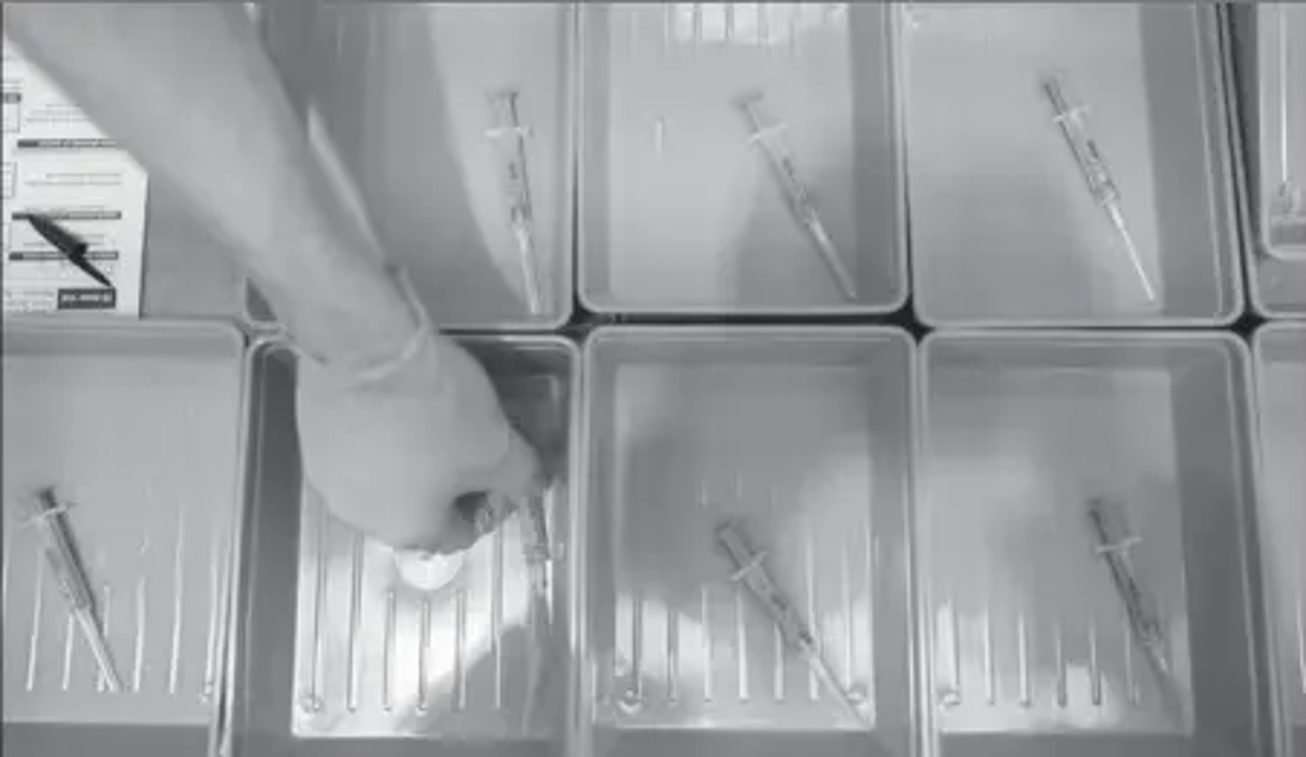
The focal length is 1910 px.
<question>The syringe at (1096, 171) to the latex glove at (411, 446), how far? Use cm. Just the number.</question>
<answer>39.1</answer>
<question>The syringe at (1096, 171) — depth? Use cm. Just the number.</question>
<answer>98.7</answer>
<question>How wide does the hand have to open to take the latex glove? Use cm. Just the number.</question>
<answer>9.3</answer>
